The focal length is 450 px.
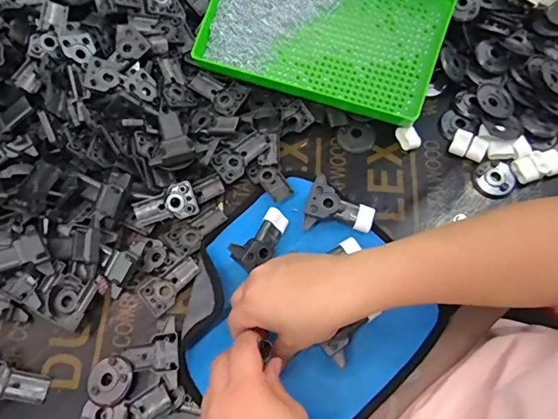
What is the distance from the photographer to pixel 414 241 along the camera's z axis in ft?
1.11

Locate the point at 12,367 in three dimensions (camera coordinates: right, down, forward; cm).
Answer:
(-23.6, 14.0, 40.0)

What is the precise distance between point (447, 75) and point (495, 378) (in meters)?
0.30

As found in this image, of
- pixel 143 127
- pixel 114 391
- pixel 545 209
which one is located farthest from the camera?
pixel 143 127

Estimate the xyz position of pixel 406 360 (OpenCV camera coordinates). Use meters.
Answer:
(0.111, 0.130, 0.391)

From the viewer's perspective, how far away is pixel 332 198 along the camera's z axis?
43.1cm

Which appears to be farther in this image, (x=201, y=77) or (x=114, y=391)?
(x=201, y=77)

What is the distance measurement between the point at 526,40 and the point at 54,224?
54.0 cm

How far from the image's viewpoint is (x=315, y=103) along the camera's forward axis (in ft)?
1.57

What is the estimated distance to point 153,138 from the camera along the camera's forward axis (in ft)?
1.49

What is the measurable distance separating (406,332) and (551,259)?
13.5 centimetres

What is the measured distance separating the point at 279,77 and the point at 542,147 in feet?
0.92

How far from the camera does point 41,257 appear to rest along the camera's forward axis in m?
0.41

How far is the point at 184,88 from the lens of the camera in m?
0.48

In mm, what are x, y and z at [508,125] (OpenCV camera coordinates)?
(237, -87, 466)

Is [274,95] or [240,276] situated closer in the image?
[240,276]

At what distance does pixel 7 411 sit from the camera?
39.0 centimetres

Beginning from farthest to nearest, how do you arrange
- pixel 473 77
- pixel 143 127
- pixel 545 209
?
pixel 473 77
pixel 143 127
pixel 545 209

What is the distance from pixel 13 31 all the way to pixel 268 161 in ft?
0.93

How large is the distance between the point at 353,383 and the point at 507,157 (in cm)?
27.2

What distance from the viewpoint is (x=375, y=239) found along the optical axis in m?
0.44

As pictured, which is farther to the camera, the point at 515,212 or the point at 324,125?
the point at 324,125

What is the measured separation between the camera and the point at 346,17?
484 millimetres
